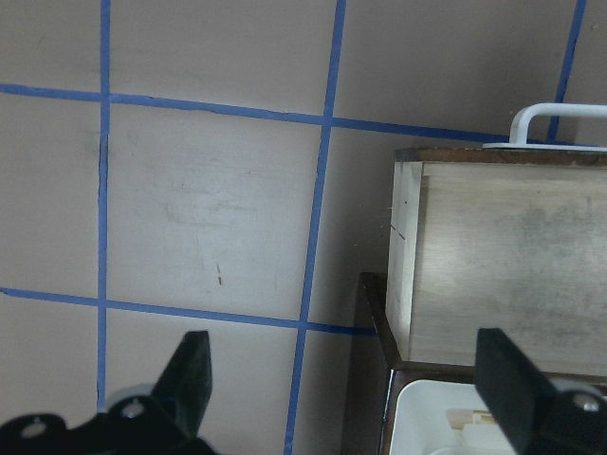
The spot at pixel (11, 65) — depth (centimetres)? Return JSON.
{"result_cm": 46.8}

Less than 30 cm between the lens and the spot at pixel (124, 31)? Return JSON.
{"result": false}

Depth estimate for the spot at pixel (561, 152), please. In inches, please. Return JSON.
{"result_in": 11.4}

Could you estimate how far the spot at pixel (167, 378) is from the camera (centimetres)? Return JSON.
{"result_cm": 11.3}

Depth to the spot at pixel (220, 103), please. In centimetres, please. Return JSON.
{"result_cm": 47.2}

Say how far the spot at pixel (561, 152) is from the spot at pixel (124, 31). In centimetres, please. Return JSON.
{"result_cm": 42.4}

